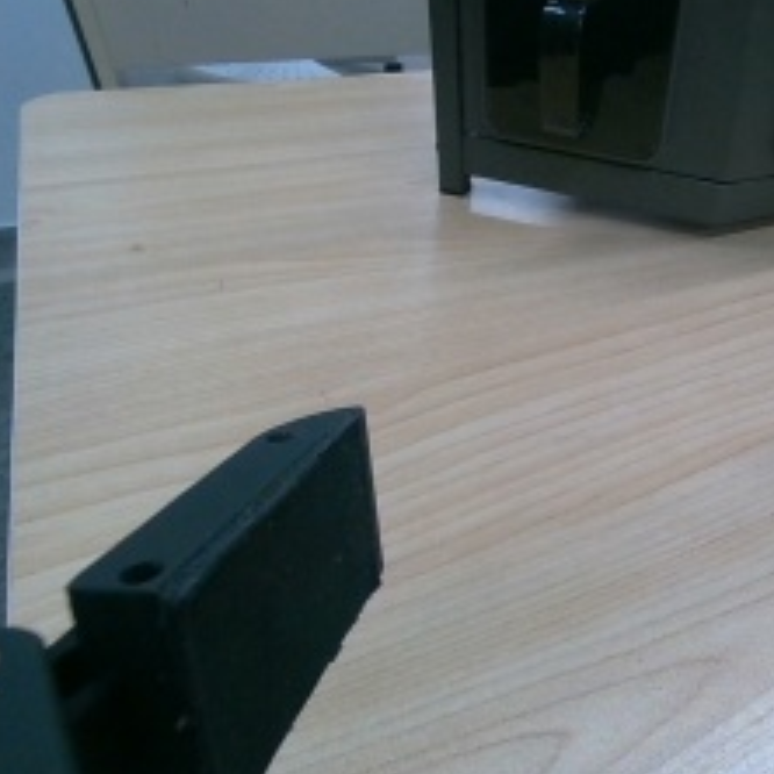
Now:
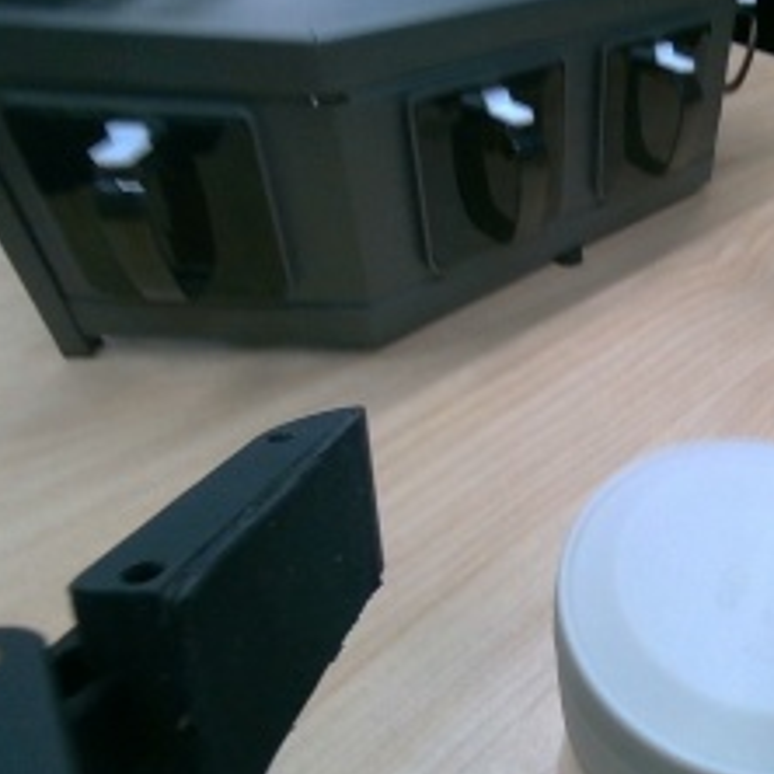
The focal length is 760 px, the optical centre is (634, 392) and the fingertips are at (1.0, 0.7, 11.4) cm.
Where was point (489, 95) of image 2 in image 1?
out of view
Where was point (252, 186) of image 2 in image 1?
[656, 38]
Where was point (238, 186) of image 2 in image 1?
[644, 36]
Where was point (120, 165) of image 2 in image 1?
out of view
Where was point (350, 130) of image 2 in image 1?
out of view
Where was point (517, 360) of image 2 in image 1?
out of view
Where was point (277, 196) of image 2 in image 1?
[673, 53]
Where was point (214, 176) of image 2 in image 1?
[627, 23]
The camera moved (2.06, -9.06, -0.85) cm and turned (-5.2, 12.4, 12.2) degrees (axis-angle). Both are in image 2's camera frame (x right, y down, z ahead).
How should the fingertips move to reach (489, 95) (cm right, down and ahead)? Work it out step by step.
Match in image 1: out of view, so can't triangulate
Depth ≈ 32.6 cm
Right of the camera = (x - centre x) * depth / focal length = (489 - 634) * 32.6 / 760 = -6.2 cm
Down from the camera = (y - centre y) * depth / focal length = (95 - 392) * 32.6 / 760 = -12.7 cm
Offset = (right, down, depth) - fingertips = (-6.2, -12.7, 32.6) - (1.0, 0.7, 11.4) = (-7.2, -13.4, 21.2) cm
Between the fingers? no
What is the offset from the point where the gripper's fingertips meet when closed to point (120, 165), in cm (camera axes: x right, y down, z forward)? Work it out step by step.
Match in image 1: out of view, so can't triangulate
Depth ≈ 26.7 cm
Right of the camera ≈ -18.3 cm
Down from the camera ≈ -8.1 cm
Offset = (right, down, depth) - fingertips = (-18.3, -8.1, 26.7) - (1.0, 0.7, 11.4) = (-19.3, -8.8, 15.3) cm
Between the fingers? no
